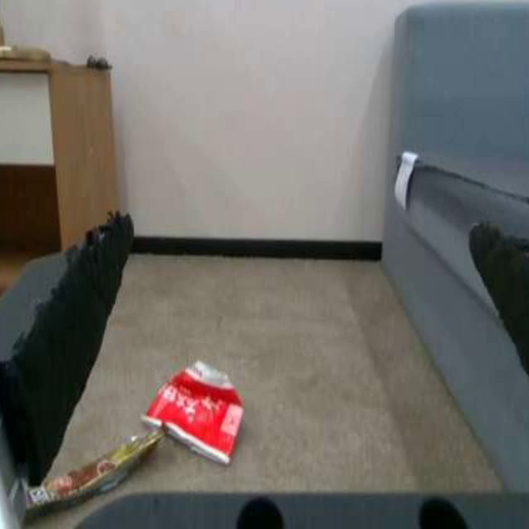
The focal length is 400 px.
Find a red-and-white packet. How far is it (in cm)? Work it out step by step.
Location: (194, 412)
Endpoints: (162, 386), (239, 429)
Size in pixels = sqrt((239 - 162)^2 + (429 - 386)^2) = 88 px
Physical size ≈ 14.9 cm
Distance from the camera = focal length * physical size / size in pixels = 400 * 14.9 / 88 = 67.7 cm
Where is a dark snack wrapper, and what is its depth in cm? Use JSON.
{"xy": [90, 471], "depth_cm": 54.9}
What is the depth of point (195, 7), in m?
1.180
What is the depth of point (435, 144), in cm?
104.5
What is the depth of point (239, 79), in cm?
121.4
